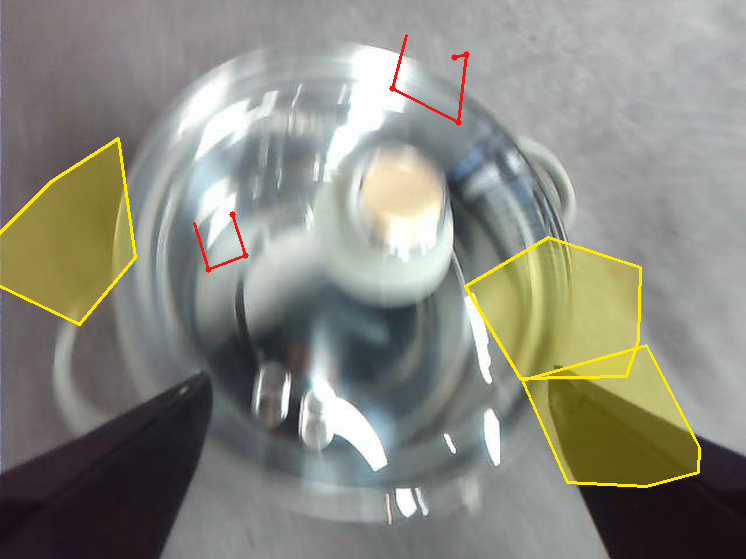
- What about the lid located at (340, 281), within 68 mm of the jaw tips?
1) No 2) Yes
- 1
